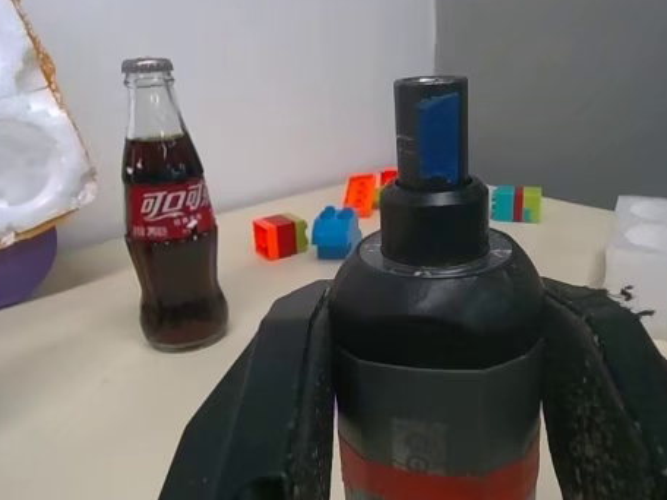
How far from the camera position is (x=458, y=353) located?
7.7 cm

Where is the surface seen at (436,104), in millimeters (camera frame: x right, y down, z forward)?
(14, -19, 76)

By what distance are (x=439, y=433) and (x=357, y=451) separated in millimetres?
16

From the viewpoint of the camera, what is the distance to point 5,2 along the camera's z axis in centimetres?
45.2

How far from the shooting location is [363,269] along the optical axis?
0.281ft

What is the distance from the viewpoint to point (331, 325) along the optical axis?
90 millimetres

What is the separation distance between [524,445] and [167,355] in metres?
0.35

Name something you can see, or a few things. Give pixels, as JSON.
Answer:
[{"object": "red band", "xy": [439, 484]}]

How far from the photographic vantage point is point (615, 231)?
1.333 ft

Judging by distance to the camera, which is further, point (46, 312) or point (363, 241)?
point (46, 312)

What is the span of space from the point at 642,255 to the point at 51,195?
44.2 cm

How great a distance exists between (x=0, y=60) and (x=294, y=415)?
487mm

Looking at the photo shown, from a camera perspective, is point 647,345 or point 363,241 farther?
point 363,241

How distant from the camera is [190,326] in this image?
406 millimetres

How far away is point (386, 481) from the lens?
8.9cm

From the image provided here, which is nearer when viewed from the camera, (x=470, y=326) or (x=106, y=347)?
(x=470, y=326)

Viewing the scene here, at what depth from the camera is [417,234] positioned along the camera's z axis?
3.15 inches

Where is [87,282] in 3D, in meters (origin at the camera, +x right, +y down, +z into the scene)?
(-0.213, 0.029, 0.533)
